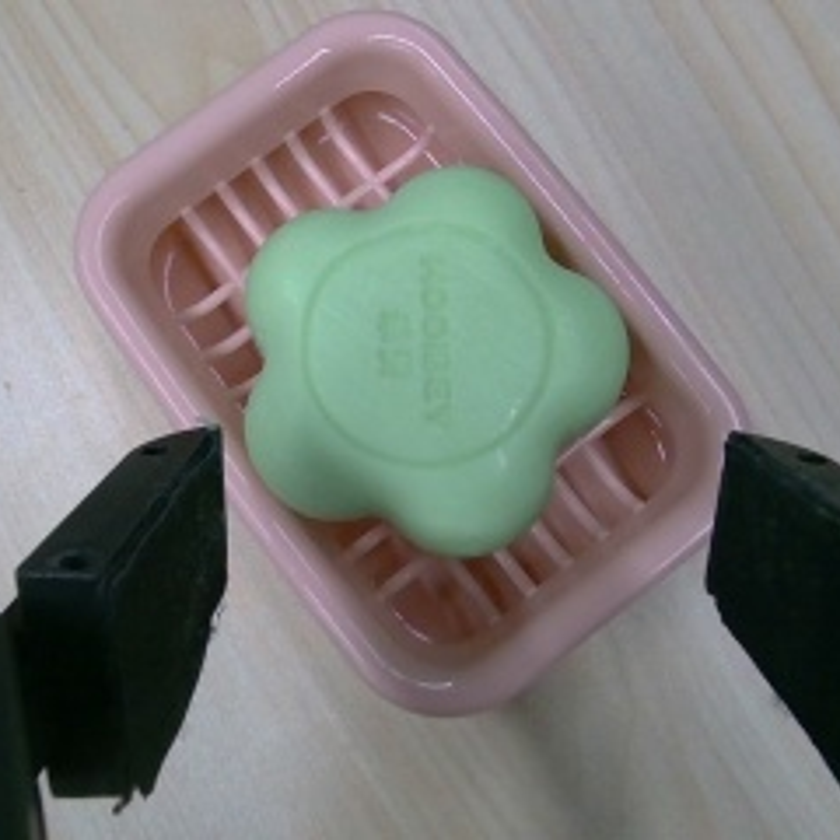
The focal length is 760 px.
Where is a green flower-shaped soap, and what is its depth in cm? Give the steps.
Pixel: (442, 348)
Edges: (433, 551), (442, 169)
Apparent span = sqrt((442 - 433)^2 + (551 - 169)^2) = 382 px
True span ≈ 6.3 cm
Depth = focal length * true span / apparent span = 760 * 6.3 / 382 = 12.5 cm
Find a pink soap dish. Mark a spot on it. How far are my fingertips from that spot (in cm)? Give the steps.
Where the fingertips would meet: pixel (454, 463), depth ≈ 11.2 cm
Pink soap dish: pixel (365, 110), depth ≈ 15.7 cm
Ahead = object depth - fingertip depth = 15.7 - 11.2 = 4.5 cm
Right of the fingertips ≈ -1.5 cm
Down from the fingertips ≈ -7.0 cm
Distance = sqrt(ahead^2 + right^2 + down^2) = sqrt(4.5^2 + (-1.5)^2 + (-7.0)^2) = 8.5 cm
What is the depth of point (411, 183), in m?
0.13
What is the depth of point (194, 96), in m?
0.18
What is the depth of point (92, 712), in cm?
6.7
